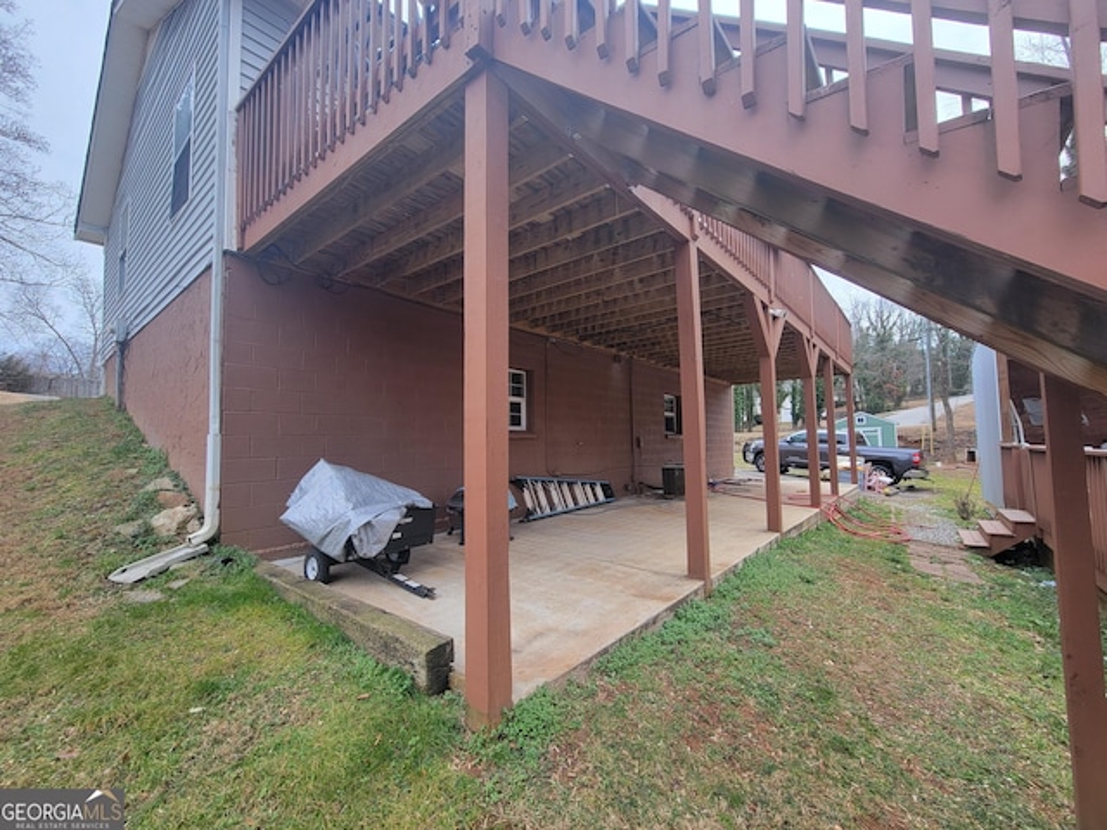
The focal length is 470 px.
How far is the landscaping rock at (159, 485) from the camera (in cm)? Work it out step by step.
Opposite edges: (143, 489), (176, 487)
Physical size ~ 33.6 cm
Size in pixels = sqrt((176 - 143)**2 + (489 - 487)**2) = 33 px
Depth = focal length * physical size / size in pixels = 470 * 33.6 / 33 = 478.5 cm
